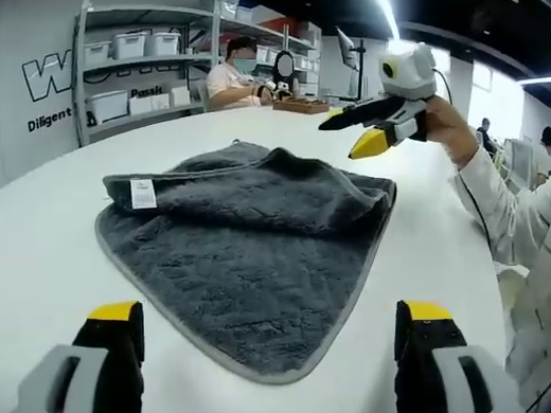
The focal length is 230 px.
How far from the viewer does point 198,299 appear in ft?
0.532

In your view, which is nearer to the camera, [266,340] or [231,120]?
[266,340]

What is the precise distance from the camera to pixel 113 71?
5.352 feet

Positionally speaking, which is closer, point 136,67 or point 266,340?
point 266,340

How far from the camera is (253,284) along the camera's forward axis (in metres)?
0.181

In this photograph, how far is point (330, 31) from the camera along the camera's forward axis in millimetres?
4194

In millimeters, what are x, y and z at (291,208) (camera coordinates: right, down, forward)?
(19, 2, 256)

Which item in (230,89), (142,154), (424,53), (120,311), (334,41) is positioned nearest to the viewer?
(120,311)

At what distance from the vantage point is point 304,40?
11.552 ft

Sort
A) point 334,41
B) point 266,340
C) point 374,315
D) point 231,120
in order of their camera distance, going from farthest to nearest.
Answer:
point 334,41 > point 231,120 > point 374,315 > point 266,340

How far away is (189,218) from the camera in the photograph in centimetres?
24.7

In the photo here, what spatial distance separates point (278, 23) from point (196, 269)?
5.024m

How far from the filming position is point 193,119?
37.58 inches

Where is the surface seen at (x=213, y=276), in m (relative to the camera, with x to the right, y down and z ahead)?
(-0.054, 0.062, 0.184)

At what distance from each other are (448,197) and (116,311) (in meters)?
0.539

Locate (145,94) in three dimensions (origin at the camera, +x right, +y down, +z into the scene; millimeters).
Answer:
(-1554, -1354, 2114)

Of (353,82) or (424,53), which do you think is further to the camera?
(353,82)

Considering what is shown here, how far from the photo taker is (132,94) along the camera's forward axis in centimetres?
197.0

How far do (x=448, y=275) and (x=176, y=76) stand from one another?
3178 mm

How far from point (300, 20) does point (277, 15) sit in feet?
2.743

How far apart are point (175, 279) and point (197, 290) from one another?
26 mm

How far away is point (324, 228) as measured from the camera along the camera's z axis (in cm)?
23.9

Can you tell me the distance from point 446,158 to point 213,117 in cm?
106.2
